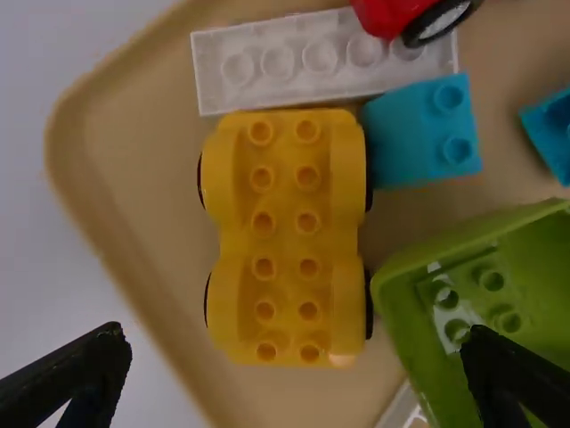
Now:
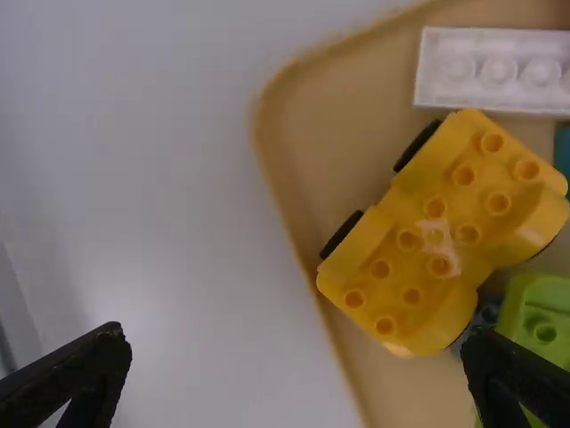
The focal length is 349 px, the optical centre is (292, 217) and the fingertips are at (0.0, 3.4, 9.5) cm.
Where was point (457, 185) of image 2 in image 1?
[261, 189]
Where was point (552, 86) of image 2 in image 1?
[335, 67]
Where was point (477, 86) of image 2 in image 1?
[265, 82]
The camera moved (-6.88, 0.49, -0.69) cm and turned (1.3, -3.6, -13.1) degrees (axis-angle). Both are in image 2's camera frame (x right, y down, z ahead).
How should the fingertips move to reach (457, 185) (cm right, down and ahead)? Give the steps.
Match in image 1: (261, 189)
Lens distortion: small
With the camera's turn undone = (261, 189) rotated by (-1.3, 3.6, 13.1) degrees = (289, 193)
Disparity in x = 289 - 457 = -168 px
Pixels from centre = 289 - 292 = -3 px
Depth = (focal length × move right - pixels from centre × move ahead) / disparity = (349 × (-6.88) - (-3) × (-0.69)) / (-168) = (-2401.12 - 2.07) / (-168) = -2403.19 / (-168) = 14.3 cm
Right of the camera = (x - centre x) × depth / focal length = (457 - 292) × 14.3 / 349 = 6.8 cm
Down from the camera = (y - centre y) × depth / focal length = (185 - 217) × 14.3 / 349 = -1.3 cm
Offset = (right, down, depth) - fingertips = (6.8, -1.3, 14.3) - (0.0, 3.4, 9.5) = (6.8, -4.7, 4.8) cm
Between the fingers? no
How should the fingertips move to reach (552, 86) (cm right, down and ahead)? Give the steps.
Match in image 1: (335, 67)
Lens distortion: small
With the camera's turn undone = (335, 67) rotated by (-1.3, 3.6, 13.1) degrees = (389, 91)
Disparity in x = 389 - 552 = -163 px
Pixels from centre = 389 - 292 = 97 px
Depth = (focal length × move right - pixels from centre × move ahead) / disparity = (349 × (-6.88) - 97 × (-0.69)) / (-163) = (-2401.12 - (-66.93)) / (-163) = -2334.19 / (-163) = 14.3 cm
Right of the camera ≈ 10.8 cm
Down from the camera ≈ -5.5 cm
Offset = (right, down, depth) - fingertips = (10.8, -5.5, 14.3) - (0.0, 3.4, 9.5) = (10.8, -8.9, 4.8) cm
Between the fingers? no
